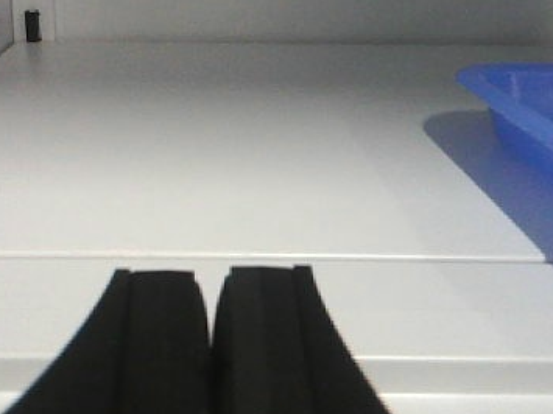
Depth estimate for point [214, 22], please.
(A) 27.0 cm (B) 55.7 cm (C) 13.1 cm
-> B
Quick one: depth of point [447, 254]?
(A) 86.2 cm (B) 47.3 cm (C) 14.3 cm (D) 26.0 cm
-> D
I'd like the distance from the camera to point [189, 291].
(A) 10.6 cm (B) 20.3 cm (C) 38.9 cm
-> A
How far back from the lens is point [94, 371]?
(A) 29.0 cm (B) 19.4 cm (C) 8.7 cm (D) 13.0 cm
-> C
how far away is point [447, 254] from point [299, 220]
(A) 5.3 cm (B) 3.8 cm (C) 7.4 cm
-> A
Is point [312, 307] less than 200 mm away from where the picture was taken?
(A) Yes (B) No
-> A
